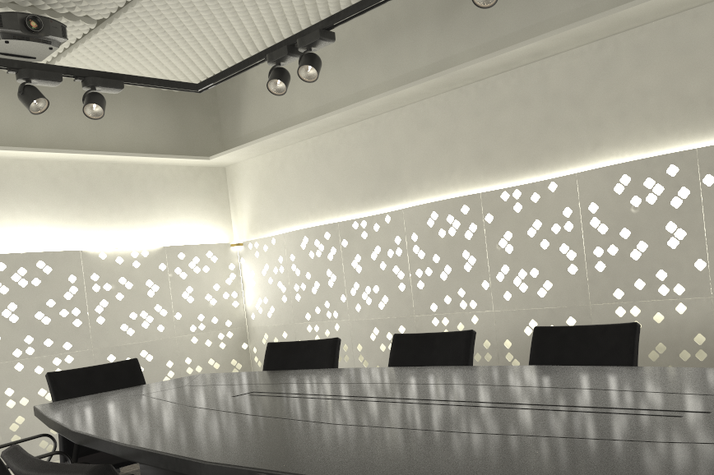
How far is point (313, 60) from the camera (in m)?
3.069
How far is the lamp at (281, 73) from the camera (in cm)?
328.6
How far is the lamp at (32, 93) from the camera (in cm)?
317.8
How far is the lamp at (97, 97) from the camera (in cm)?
339.1
